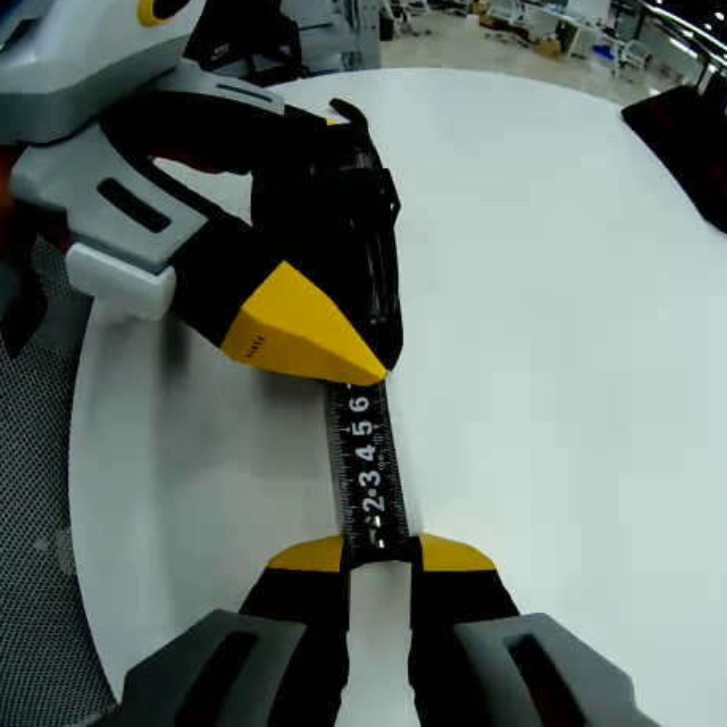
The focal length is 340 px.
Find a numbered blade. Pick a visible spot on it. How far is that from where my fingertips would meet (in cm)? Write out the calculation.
Where the fingertips would meet: at (391, 523), depth ≈ 12.5 cm
Numbered blade: at (362, 448), depth ≈ 11.6 cm
Ahead = object depth - fingertip depth = 11.6 - 12.5 = -0.9 cm
Right of the fingertips ≈ -1.0 cm
Down from the fingertips ≈ -3.4 cm
Straight-line distance = √(ahead² + right² + down²) = √((-0.9)² + (-1.0)² + (-3.4)²) = 3.7 cm
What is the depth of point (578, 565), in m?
0.12
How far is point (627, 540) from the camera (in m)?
0.12
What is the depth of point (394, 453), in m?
0.12
